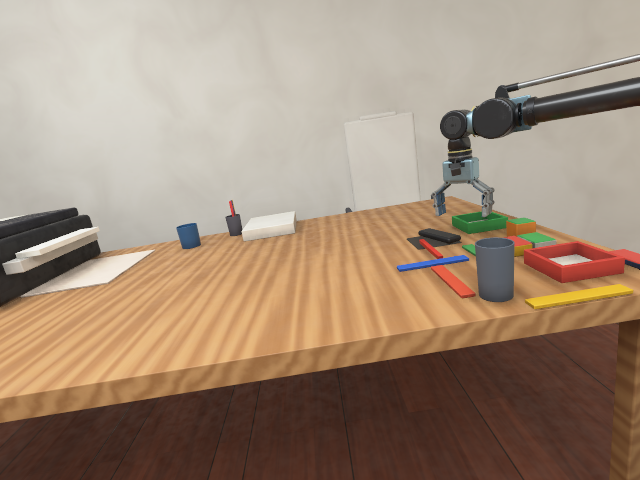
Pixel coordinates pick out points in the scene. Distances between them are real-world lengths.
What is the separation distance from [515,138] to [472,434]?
1.785 meters

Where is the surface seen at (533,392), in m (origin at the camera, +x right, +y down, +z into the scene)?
(0.863, 0.617, 1.455)

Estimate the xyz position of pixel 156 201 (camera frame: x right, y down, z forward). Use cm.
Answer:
(-102.9, -24.2, 226.5)

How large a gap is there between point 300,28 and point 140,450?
2244 mm

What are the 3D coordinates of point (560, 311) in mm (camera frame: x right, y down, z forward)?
(426, 127, 637)

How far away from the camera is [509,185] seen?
2.338 metres

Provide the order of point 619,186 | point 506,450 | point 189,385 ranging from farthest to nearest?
point 619,186 → point 506,450 → point 189,385

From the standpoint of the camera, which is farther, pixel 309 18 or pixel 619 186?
pixel 619 186

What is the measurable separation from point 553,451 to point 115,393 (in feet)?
4.378

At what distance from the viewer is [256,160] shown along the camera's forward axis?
87.75 inches

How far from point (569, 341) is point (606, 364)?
0.196m

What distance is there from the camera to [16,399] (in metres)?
0.634

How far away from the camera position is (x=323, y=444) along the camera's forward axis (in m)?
1.366

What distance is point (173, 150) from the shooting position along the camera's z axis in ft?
7.194

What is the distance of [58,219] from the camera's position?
1.492 metres

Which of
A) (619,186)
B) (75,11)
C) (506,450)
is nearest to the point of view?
(506,450)

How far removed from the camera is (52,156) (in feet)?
7.123

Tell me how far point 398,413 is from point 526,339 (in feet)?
2.687

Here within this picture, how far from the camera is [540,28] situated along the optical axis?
2.112 meters

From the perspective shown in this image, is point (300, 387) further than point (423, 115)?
No

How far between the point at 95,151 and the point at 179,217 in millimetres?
616

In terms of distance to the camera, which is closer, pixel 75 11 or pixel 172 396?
pixel 172 396

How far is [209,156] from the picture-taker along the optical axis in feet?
7.253
